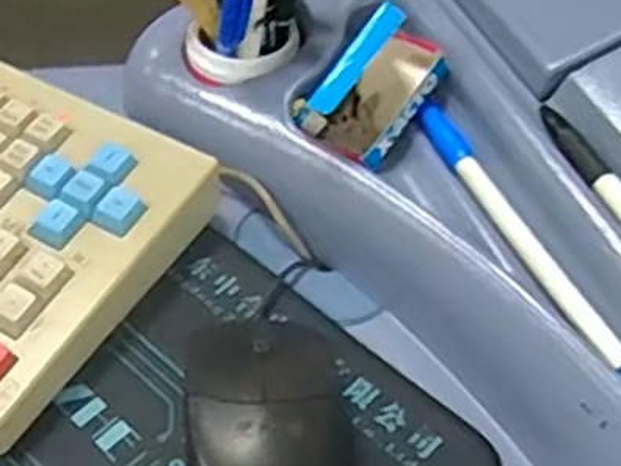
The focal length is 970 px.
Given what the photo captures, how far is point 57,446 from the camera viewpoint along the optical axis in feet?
1.214

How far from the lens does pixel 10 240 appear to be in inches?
15.60

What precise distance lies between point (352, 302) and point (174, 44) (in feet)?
0.539

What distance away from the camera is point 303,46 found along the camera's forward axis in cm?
46.1

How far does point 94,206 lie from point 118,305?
45mm

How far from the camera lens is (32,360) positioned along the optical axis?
1.206 feet

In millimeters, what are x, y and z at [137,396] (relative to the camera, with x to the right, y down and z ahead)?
(-71, 67, 388)

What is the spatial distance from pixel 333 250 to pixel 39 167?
139mm

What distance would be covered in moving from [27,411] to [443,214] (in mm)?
187

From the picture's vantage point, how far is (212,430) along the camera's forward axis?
0.350m

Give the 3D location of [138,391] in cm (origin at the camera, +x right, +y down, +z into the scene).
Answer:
(-7.0, 6.5, 38.9)

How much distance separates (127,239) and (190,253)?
0.039 m

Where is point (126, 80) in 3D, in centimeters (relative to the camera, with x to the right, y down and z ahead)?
(-9.8, -8.1, 51.0)

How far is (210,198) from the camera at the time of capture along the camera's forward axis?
438 millimetres

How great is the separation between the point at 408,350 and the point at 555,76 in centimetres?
12.8

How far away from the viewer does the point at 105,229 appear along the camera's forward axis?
406 mm

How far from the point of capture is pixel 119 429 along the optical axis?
37.8 centimetres

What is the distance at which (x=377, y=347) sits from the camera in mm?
419
